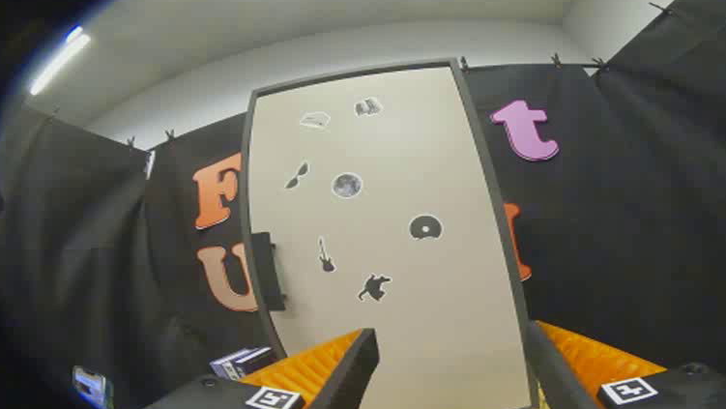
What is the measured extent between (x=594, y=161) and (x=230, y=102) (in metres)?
1.721

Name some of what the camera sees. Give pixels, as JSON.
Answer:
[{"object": "tall cabinet", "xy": [400, 249]}, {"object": "dark handle", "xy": [267, 271]}]

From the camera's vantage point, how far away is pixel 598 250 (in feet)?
2.526

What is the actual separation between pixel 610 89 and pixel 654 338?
3.296ft

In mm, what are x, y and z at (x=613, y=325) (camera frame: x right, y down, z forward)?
(773, 448, 704)

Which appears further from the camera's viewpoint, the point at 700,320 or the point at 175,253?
the point at 175,253

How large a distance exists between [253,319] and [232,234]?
1.168 ft

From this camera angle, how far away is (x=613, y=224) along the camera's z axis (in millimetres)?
766

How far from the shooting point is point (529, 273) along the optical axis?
2.708 ft

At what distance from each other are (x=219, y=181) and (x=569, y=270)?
1289mm

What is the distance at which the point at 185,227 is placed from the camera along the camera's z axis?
1.165 meters

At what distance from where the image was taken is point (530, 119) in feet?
3.005

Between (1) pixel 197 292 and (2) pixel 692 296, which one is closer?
(2) pixel 692 296

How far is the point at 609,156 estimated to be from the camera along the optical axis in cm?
79.8

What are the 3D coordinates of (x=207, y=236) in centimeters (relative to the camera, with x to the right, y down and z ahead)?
(-62.1, 12.7, 113.7)

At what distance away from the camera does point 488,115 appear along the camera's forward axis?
94.9cm

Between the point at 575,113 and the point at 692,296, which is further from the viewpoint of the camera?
the point at 575,113

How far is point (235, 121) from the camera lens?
3.968 feet
